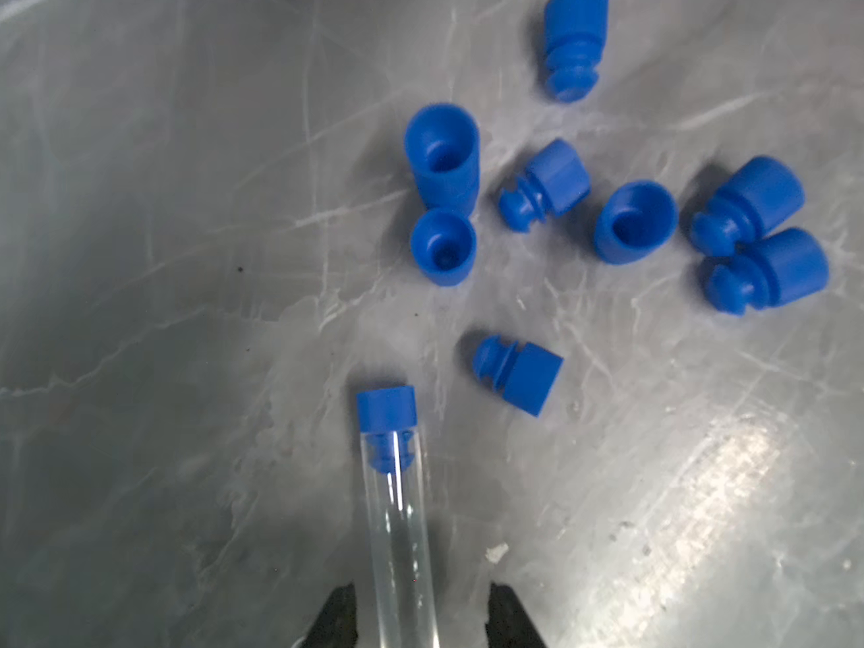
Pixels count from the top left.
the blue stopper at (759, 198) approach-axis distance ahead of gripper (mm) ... 43
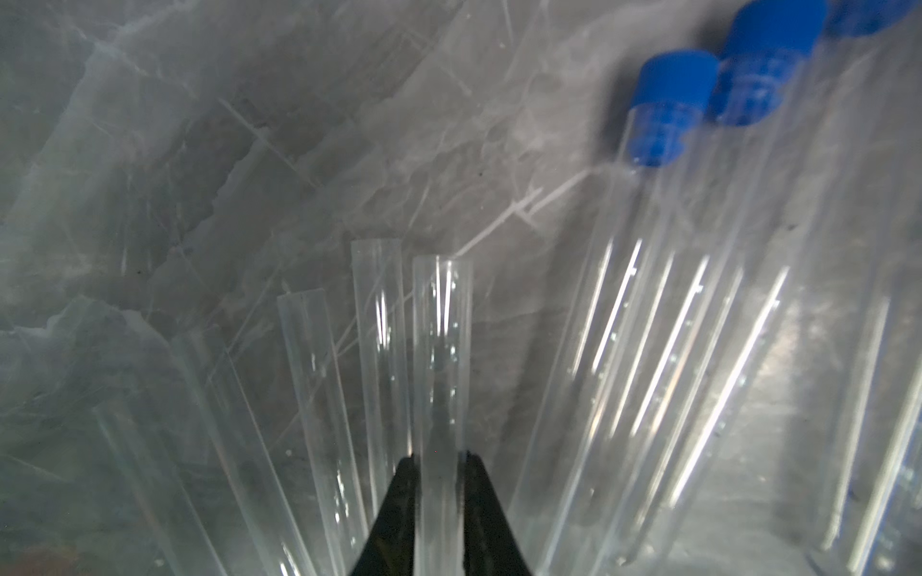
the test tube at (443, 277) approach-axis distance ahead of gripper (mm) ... 30
